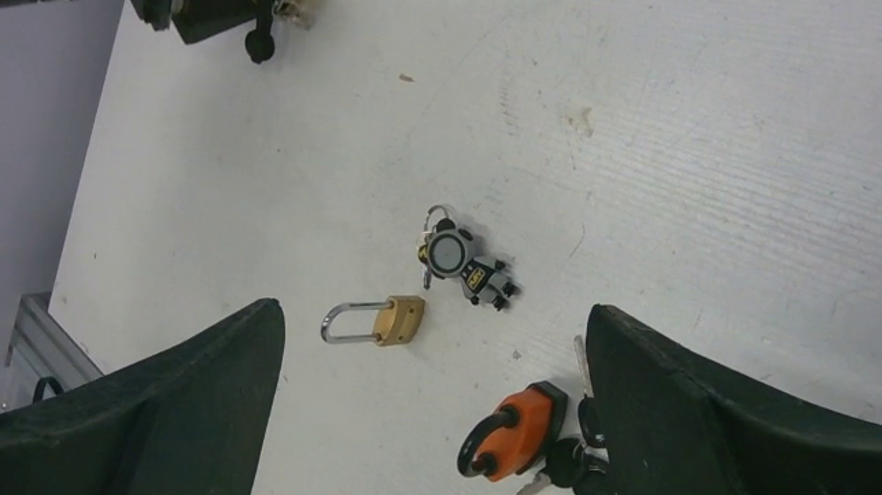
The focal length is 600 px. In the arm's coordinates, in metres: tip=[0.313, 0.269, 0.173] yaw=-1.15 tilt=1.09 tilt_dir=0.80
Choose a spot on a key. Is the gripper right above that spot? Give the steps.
Key: pixel (593, 490)
Where the gripper would land: (637, 306)
Gap right in the image ≈ -0.022 m
Gap up in the image ≈ -0.089 m
Image right, in the arm's axes = (cos(yaw), sin(yaw)) = (cos(-1.15), sin(-1.15)) = (0.408, -0.913)
Image up, in the arm's axes = (-sin(yaw), cos(yaw)) = (0.913, 0.408)
Move = gap right × image right + gap up × image up = -0.022 × (0.408, -0.913) + (-0.089) × (0.913, 0.408) = (-0.090, -0.016) m
Goal = tip + move = (0.313, 0.269) + (-0.090, -0.016) = (0.223, 0.253) m
Length of the move = √((-0.090)² + (-0.016)²) = 0.091 m
Lined up (within 0.02 m)? 0.091 ≥ 0.02, so no
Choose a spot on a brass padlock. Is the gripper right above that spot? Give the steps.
Brass padlock: pixel (403, 307)
Where the gripper would land: (637, 306)
Gap right in the image ≈ -0.129 m
Gap up in the image ≈ -0.001 m
Image right, in the arm's axes = (cos(yaw), sin(yaw)) = (cos(-1.15), sin(-1.15)) = (0.408, -0.913)
Image up, in the arm's axes = (-sin(yaw), cos(yaw)) = (0.913, 0.408)
Move = gap right × image right + gap up × image up = -0.129 × (0.408, -0.913) + (-0.001) × (0.913, 0.408) = (-0.054, 0.117) m
Goal = tip + move = (0.313, 0.269) + (-0.054, 0.117) = (0.259, 0.386) m
Length of the move = √((-0.054)² + 0.117²) = 0.129 m
Lined up (within 0.02 m)? 0.129 ≥ 0.02, so no
